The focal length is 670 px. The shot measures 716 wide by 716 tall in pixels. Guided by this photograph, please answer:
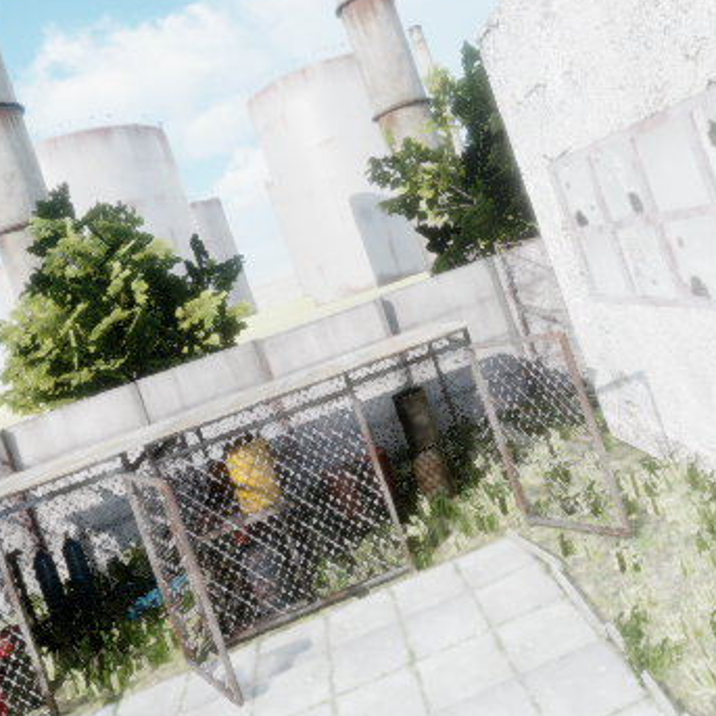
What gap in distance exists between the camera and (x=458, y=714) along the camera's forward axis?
734 cm

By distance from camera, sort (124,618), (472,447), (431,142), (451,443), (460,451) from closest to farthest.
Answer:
(124,618)
(472,447)
(460,451)
(451,443)
(431,142)

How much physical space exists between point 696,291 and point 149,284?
13141 millimetres

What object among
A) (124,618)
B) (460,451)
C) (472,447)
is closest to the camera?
(124,618)

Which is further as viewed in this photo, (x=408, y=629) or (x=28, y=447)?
(x=28, y=447)

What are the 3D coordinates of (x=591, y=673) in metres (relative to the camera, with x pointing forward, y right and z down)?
(7.22, 2.38, 3.08)

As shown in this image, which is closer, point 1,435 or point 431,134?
point 1,435

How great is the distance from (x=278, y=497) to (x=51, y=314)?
8.79 meters

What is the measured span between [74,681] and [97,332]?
7.33 meters

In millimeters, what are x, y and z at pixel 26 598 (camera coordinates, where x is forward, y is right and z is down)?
(13685, -6158, 4297)

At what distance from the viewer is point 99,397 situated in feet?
50.7

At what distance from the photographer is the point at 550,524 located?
10239 millimetres

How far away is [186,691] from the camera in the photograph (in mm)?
9854

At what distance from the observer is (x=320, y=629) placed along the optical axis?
397 inches

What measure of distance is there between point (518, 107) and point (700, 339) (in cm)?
514

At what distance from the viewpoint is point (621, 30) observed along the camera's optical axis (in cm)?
741

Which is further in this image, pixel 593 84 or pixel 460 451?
pixel 460 451

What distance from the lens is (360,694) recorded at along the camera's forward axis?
836 cm

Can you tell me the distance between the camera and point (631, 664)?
6.97m

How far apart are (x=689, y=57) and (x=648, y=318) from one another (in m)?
4.13

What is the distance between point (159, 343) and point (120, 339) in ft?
4.44

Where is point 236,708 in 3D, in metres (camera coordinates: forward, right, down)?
(9.04, -1.44, 4.15)

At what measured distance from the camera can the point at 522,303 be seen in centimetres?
1608
